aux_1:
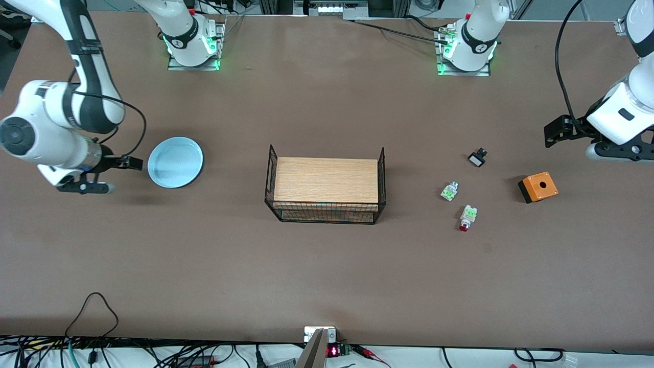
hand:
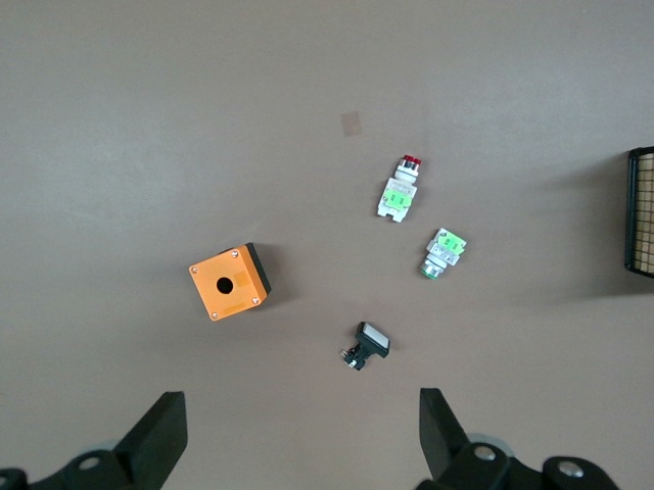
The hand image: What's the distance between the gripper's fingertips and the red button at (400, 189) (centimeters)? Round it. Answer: 38 cm.
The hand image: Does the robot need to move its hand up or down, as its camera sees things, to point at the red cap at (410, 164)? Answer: Up.
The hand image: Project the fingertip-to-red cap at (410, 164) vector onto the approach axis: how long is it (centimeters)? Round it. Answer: 35 cm.
